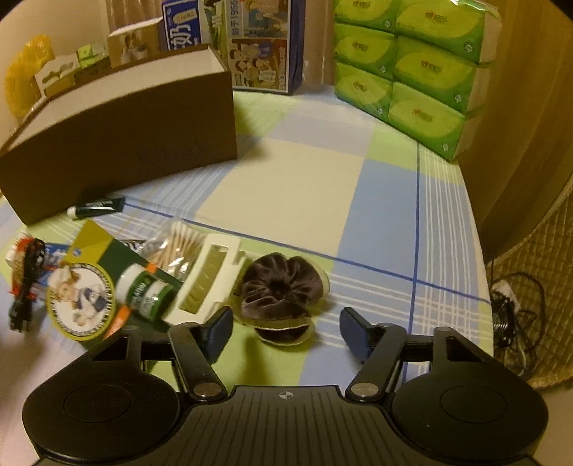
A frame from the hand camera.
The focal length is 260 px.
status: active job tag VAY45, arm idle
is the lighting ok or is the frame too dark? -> Bright enough, not too dark
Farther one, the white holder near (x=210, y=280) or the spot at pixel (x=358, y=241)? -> spot at pixel (x=358, y=241)
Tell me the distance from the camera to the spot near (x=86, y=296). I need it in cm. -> 16.5
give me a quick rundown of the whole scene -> A pale tabletop holds a loose cluster of small items on the left and middle, including a dark bunched fabric piece and a white holder. A brown open-looking box sits at the upper left and green wrapped packs are stacked at the upper right. Black gripper parts show along the bottom edge.
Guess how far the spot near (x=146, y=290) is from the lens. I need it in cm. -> 16.0
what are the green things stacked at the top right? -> They look like a stack of green plastic-wrapped soft packs, possibly tissues.
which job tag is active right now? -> The active job tag is VAY45.
